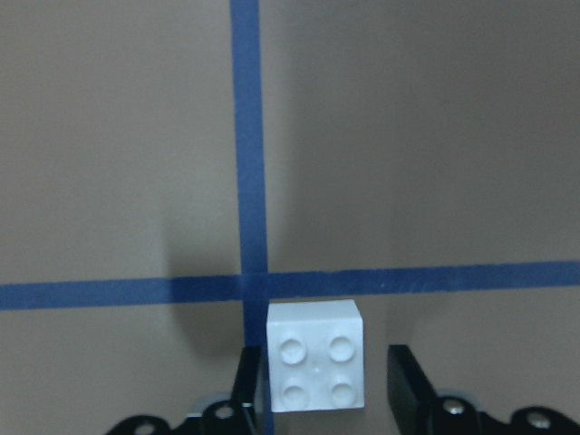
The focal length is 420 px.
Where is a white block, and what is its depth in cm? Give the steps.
Location: (314, 337)
Opposite edges: (313, 302), (319, 409)
Size in the image = √((319 - 313)² + (409 - 302)²) = 107 px
True size ≈ 3.5 cm
Depth = focal length · true size / size in the image = 420 · 3.5 / 107 = 13.7 cm
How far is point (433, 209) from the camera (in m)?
0.15
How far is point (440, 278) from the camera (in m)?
0.16
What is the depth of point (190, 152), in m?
0.15
